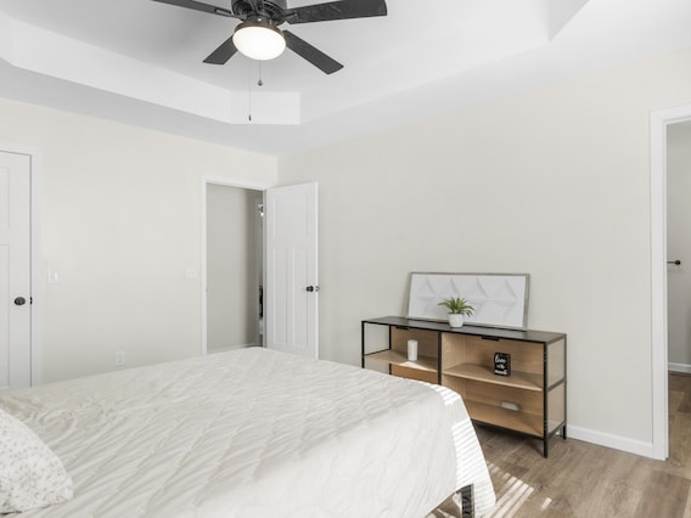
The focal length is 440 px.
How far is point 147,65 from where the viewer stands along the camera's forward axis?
3240mm

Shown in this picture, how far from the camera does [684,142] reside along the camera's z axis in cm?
475

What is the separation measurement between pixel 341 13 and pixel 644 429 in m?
2.96

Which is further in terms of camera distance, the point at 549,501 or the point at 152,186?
the point at 152,186

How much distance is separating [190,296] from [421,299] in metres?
2.17

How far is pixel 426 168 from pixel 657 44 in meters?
1.69

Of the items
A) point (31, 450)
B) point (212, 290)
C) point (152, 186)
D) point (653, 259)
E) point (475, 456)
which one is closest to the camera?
point (31, 450)

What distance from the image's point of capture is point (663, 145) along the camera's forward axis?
2.75 metres

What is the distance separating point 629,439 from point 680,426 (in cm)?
69

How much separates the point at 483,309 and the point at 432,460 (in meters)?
1.84

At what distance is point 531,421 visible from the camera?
298 centimetres

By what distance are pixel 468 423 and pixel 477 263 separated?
1745 millimetres

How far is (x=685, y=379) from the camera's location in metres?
4.37

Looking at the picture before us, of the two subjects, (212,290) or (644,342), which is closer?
(644,342)

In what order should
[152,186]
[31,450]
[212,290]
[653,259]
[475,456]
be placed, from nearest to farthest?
[31,450], [475,456], [653,259], [152,186], [212,290]

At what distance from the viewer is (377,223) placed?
4.15m

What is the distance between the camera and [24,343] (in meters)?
3.20

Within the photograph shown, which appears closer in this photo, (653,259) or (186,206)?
(653,259)

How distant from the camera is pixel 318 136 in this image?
427cm

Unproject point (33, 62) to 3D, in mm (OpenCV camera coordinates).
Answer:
(-1954, -1230, 2708)

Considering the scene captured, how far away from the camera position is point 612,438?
9.47ft

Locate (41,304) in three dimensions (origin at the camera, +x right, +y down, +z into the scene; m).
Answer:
(-2.30, 0.35, 3.28)

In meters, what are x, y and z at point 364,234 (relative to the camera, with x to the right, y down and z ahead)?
(0.18, -0.24, 4.25)
